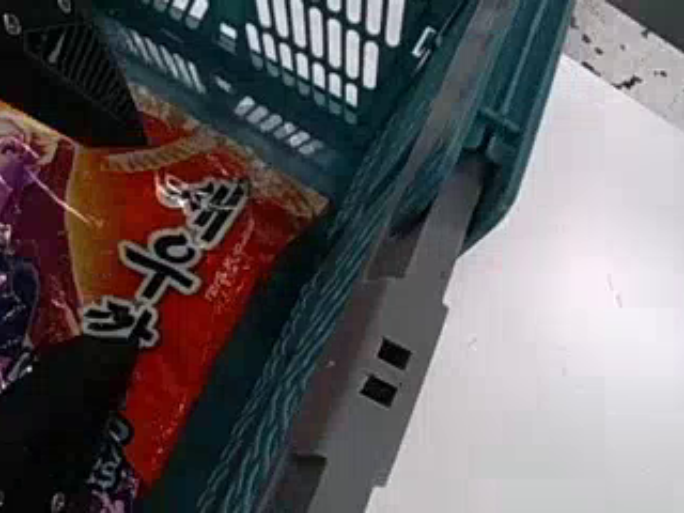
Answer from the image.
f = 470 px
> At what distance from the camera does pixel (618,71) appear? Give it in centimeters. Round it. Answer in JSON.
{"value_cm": 151}
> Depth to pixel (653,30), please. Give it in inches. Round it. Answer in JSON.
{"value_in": 64}
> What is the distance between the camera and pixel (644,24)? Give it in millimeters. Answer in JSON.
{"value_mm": 1613}
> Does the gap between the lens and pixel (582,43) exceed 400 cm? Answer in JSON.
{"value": false}
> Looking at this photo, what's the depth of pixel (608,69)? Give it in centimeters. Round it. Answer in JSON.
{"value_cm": 150}
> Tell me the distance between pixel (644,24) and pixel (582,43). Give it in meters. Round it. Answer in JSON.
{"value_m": 0.30}
